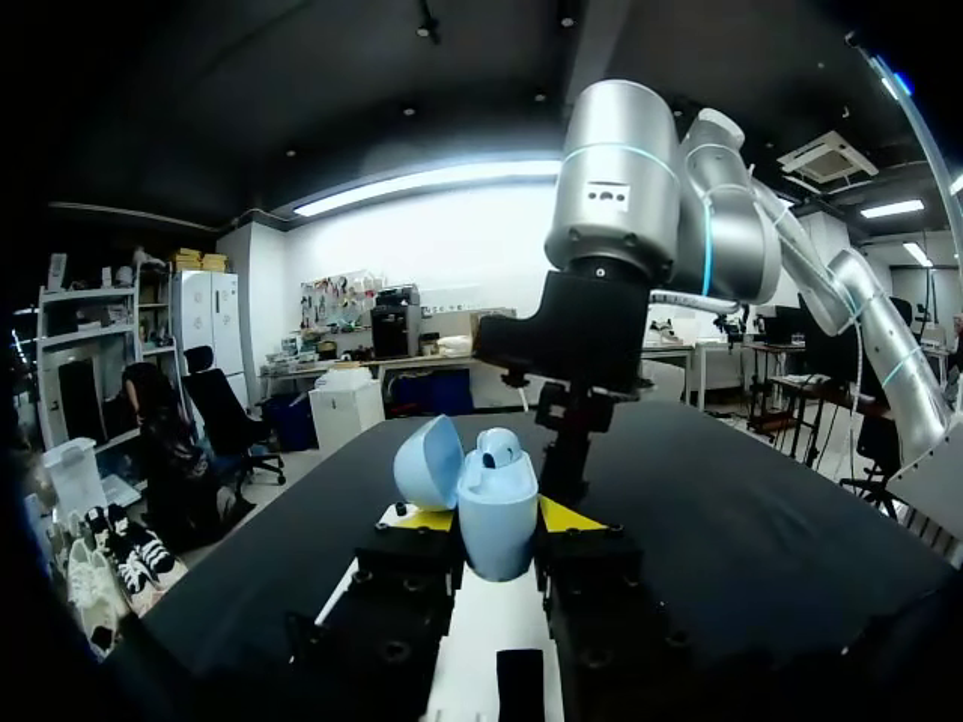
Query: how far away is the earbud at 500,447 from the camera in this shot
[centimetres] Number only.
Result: 10.5
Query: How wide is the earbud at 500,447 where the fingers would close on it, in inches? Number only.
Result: 0.6
